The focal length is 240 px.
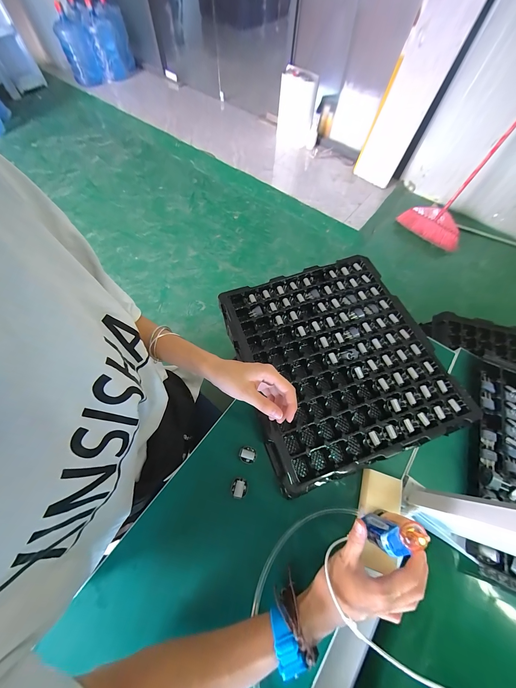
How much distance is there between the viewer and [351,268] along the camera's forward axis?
55.4 cm

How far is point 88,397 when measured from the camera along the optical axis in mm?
229

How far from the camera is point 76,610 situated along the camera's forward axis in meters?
0.310

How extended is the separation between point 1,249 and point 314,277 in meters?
0.499

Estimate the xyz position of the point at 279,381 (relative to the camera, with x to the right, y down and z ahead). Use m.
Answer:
(0.028, 0.050, 0.319)

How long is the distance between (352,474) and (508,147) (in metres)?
2.056

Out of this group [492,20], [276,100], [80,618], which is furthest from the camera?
[276,100]

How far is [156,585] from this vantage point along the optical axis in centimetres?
32.4

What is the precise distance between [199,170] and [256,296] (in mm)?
2173

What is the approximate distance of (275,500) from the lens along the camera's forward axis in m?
0.377

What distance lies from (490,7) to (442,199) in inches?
44.71

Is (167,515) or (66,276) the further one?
(167,515)

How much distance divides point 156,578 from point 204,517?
0.087 m

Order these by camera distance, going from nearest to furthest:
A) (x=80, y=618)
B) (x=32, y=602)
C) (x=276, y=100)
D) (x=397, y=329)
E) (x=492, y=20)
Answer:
(x=32, y=602), (x=80, y=618), (x=397, y=329), (x=492, y=20), (x=276, y=100)

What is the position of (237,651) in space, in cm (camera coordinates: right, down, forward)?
(-2.2, 33.4, 26.1)

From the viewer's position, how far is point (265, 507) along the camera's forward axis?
37.6 cm

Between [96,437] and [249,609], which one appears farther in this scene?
[249,609]

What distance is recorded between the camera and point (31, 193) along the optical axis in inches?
8.21

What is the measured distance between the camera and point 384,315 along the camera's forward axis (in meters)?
0.497

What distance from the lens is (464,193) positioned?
1682mm

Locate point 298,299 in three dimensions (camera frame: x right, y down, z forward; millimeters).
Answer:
(87, -96, 519)

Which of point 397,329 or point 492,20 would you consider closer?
point 397,329

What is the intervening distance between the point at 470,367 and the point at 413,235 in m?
1.717
